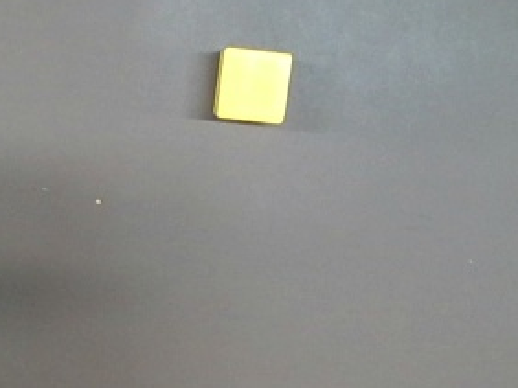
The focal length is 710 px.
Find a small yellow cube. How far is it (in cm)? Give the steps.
Pixel: (254, 76)
Endpoints: (216, 81), (288, 89)
Apparent span = sqrt((288 - 216)**2 + (89 - 81)**2) = 72 px
Actual span ~ 5.1 cm
Distance from the camera = focal length * actual span / apparent span = 710 * 5.1 / 72 = 50.3 cm
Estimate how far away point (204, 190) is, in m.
0.577
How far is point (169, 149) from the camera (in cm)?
56.9
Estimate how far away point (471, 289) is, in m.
0.591
